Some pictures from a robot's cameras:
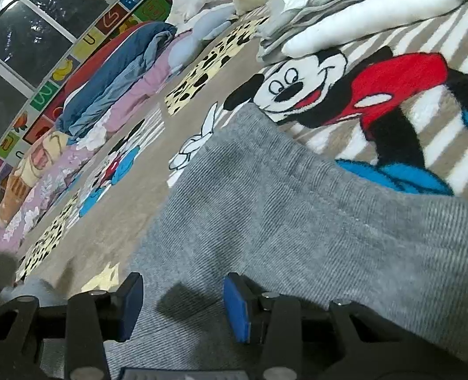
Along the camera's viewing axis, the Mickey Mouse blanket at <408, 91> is 16.6cm out.
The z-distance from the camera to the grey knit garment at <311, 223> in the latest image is 13.9cm.
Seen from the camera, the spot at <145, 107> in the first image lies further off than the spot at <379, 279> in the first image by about 83.0cm.
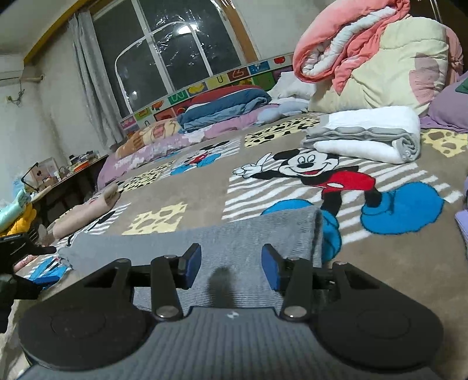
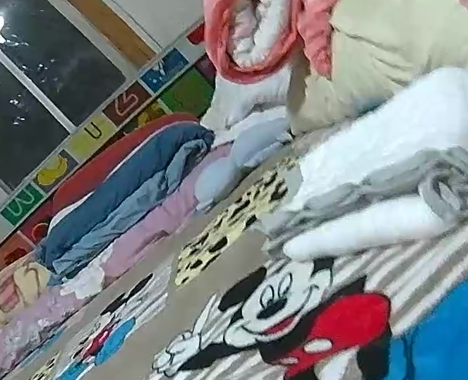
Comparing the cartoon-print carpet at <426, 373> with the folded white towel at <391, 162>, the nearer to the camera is the cartoon-print carpet.
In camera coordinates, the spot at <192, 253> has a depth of 84.1cm.
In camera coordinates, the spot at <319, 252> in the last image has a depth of 42.1cm.
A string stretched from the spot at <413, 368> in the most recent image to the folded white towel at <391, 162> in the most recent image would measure 16.8cm.
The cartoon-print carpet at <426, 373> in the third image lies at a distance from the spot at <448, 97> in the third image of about 22.4cm.
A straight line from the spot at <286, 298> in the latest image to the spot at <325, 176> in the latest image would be 10.6cm long.
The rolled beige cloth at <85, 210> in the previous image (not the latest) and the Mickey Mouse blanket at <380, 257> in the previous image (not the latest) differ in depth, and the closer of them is the Mickey Mouse blanket.
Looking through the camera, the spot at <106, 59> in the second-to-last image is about 147.5cm away.
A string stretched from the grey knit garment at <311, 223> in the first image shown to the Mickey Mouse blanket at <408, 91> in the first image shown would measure 10.3cm.
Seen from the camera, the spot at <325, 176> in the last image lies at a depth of 44.1cm.
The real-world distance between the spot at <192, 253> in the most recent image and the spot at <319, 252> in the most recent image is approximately 44.5cm.
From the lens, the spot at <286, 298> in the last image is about 42.1cm away.
